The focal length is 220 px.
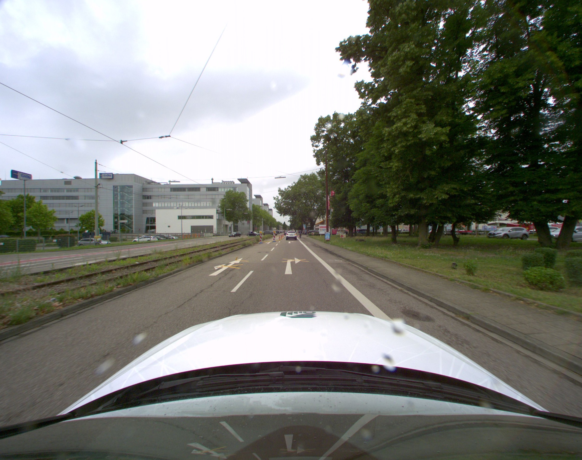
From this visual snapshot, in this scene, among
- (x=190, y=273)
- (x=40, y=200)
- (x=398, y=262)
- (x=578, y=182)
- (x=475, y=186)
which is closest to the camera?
(x=190, y=273)

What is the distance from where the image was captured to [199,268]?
9.55m

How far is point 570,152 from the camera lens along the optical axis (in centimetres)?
1319

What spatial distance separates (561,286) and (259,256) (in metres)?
12.3

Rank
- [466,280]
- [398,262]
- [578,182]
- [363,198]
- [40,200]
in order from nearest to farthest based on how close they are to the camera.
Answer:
[466,280] < [398,262] < [578,182] < [363,198] < [40,200]

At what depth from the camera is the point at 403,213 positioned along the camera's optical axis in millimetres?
16069

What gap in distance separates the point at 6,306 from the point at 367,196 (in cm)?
2209

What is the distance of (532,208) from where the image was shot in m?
13.0

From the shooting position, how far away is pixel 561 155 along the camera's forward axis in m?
13.2

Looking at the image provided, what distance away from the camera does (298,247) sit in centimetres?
2103

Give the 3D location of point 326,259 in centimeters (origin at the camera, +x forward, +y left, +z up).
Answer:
(1204, -175, -170)

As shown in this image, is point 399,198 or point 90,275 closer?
point 90,275

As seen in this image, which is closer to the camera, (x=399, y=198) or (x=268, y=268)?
(x=268, y=268)

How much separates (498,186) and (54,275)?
23.7m

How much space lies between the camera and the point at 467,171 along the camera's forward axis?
18.5 m

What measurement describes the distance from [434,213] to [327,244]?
1032cm

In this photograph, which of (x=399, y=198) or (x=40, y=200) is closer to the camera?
(x=399, y=198)

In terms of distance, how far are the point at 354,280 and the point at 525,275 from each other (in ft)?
13.5

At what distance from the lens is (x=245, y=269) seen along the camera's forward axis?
8.82m

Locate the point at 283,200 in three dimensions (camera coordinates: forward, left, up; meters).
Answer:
(77.95, 4.32, 9.94)

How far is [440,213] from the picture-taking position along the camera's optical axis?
51.9 ft

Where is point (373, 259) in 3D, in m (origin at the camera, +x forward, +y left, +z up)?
(10.69, -3.85, -1.51)

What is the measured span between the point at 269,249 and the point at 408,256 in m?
11.4
